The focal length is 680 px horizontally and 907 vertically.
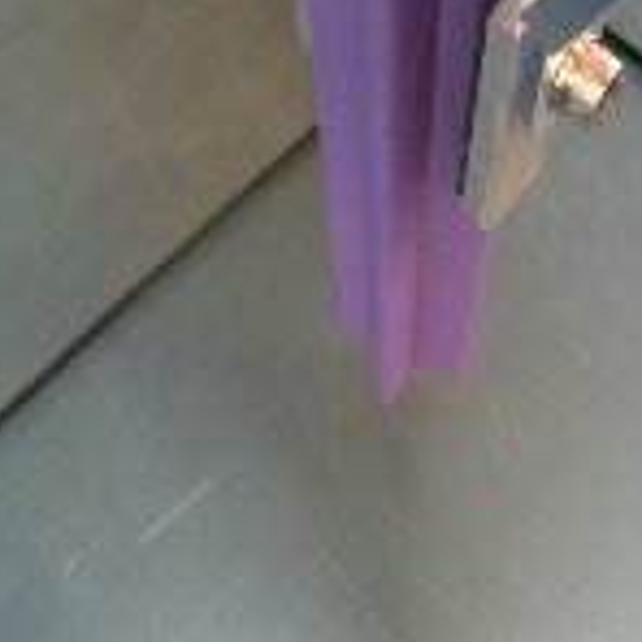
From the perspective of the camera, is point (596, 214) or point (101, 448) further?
point (596, 214)

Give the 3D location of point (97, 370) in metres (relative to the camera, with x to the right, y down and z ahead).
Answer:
(-0.090, 0.015, 0.284)

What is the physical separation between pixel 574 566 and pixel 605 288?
0.10 m

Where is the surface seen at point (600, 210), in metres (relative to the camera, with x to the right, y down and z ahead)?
(0.131, -0.039, 0.308)

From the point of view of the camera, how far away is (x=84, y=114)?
0.27 metres

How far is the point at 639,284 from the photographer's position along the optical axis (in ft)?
0.95

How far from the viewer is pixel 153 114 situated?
284 mm

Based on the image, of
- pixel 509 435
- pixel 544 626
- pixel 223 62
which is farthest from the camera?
pixel 223 62

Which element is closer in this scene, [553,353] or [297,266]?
[553,353]

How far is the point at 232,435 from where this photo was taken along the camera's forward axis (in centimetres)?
27.1

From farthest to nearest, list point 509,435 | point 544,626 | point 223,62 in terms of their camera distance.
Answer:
point 223,62 > point 509,435 > point 544,626

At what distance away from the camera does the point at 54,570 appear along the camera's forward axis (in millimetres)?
253

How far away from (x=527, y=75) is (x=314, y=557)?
17.1 cm

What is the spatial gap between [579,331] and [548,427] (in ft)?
0.12

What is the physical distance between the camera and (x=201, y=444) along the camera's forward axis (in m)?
0.27

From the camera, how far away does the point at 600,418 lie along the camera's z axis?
0.27 m

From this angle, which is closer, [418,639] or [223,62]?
[418,639]

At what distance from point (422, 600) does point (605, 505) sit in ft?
0.24

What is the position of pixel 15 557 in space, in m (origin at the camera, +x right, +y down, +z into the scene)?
(-0.109, 0.063, 0.256)

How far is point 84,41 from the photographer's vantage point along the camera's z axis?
267 millimetres

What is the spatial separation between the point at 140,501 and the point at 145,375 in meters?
0.04

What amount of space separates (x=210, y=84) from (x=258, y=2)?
1.45 inches

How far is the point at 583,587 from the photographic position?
243 mm
